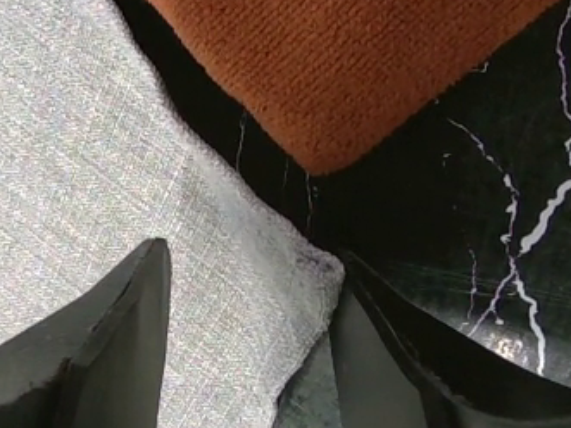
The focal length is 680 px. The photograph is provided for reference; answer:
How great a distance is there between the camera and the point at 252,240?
15.6 centimetres

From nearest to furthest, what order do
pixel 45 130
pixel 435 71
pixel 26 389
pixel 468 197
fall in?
pixel 26 389 → pixel 435 71 → pixel 468 197 → pixel 45 130

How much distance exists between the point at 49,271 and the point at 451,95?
121mm

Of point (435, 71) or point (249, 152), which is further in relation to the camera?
point (249, 152)

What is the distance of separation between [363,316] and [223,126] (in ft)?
0.213

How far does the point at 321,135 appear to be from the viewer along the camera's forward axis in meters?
0.123

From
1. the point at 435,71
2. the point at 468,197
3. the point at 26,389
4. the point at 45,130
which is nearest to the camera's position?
the point at 26,389

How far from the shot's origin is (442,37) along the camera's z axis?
112 millimetres

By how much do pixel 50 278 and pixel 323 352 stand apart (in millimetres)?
81

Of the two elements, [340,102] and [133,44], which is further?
[133,44]

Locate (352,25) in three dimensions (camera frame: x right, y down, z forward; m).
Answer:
(0.011, -0.031, 0.111)

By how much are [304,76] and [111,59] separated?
0.061 m

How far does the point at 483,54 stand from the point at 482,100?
16mm

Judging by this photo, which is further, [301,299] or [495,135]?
[301,299]

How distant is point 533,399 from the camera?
0.071m

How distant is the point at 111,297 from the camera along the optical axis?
0.110m

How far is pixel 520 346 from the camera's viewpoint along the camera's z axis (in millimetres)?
146

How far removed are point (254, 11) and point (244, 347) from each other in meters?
0.089

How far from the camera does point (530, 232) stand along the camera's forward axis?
0.136 meters

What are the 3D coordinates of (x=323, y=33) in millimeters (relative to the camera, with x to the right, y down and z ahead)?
(6, -30, 113)

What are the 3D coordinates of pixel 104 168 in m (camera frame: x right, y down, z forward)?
(-0.046, -0.012, 0.169)

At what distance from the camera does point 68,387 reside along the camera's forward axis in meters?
0.076

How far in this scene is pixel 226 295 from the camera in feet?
0.548
